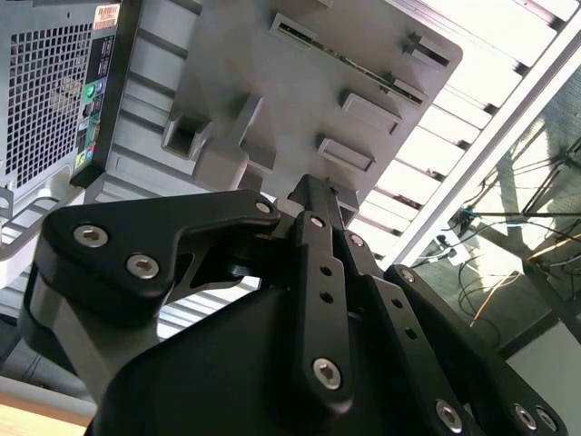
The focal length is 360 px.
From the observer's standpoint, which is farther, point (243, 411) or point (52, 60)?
point (52, 60)

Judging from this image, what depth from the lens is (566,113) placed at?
1.140 metres

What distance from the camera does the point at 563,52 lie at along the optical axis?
31.0cm

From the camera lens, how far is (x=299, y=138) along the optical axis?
1.159 feet

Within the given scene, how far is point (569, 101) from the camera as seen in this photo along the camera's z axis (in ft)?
3.671

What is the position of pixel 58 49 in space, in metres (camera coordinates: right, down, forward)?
(-0.152, -0.110, 0.235)

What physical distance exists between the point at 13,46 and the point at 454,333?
252mm

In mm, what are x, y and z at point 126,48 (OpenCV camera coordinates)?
(-140, -143, 307)

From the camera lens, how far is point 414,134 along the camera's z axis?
1.162 feet

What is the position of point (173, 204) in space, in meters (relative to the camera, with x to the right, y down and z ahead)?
(-0.031, -0.003, 0.097)

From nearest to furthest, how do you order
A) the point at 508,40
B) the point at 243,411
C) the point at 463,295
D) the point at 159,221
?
the point at 243,411
the point at 159,221
the point at 508,40
the point at 463,295

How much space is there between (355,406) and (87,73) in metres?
0.312

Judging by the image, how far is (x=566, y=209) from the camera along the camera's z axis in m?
1.311

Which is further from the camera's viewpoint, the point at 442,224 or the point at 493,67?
the point at 442,224

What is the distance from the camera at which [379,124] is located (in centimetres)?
33.4

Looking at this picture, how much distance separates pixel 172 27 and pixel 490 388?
0.342 m

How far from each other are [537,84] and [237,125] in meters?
0.277

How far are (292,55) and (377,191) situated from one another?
165mm

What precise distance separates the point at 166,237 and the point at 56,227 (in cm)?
2.2

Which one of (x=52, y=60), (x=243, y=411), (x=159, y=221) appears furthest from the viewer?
(x=52, y=60)

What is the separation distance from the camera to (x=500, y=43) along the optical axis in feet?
1.011

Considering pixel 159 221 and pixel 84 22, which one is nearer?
pixel 159 221

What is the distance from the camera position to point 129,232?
80 mm
